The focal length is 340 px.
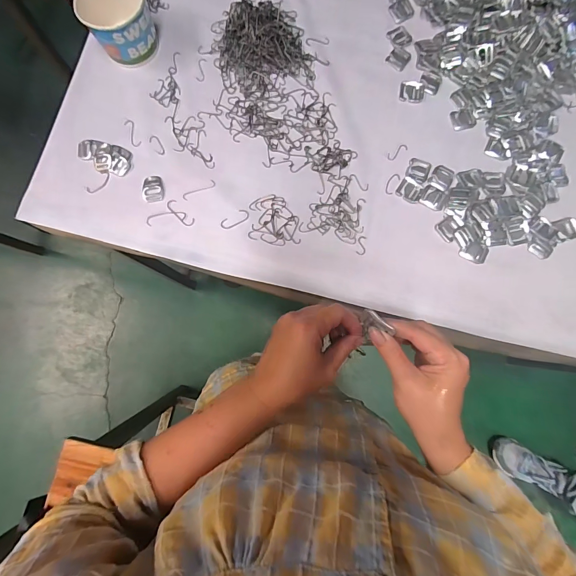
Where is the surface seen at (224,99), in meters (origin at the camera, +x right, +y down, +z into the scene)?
(-0.095, -0.281, 0.498)

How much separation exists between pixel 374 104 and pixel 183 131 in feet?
0.94

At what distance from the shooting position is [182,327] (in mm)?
1268

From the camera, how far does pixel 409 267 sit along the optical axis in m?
0.47

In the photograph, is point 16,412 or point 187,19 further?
point 16,412

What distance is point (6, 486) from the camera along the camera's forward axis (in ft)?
4.05

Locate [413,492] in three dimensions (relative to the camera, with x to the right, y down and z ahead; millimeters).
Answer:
(92, 151, 257)

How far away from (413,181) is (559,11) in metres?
0.33

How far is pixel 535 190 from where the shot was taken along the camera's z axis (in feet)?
1.55

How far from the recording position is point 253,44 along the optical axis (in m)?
0.48

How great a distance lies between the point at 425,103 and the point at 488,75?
0.10 m

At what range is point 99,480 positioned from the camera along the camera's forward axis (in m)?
0.30

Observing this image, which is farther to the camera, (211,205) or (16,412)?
(16,412)

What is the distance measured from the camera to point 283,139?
0.49 metres

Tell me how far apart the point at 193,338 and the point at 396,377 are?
107.0cm

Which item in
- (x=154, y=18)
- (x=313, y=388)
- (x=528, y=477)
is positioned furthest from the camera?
(x=528, y=477)

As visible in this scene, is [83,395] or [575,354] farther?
[83,395]

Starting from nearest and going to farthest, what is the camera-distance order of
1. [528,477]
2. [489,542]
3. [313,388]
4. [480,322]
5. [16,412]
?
[489,542]
[313,388]
[480,322]
[528,477]
[16,412]

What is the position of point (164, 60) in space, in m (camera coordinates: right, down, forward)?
(-0.188, -0.347, 0.506)

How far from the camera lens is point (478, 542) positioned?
0.739 ft

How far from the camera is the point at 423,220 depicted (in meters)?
0.48

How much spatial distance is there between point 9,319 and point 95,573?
4.594 feet

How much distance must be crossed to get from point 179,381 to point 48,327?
1.637 feet
